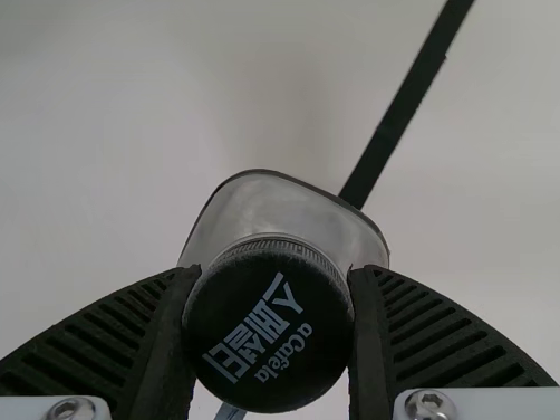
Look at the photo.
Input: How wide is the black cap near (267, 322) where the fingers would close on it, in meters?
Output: 0.037 m
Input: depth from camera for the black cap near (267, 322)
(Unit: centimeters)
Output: 9.6 cm
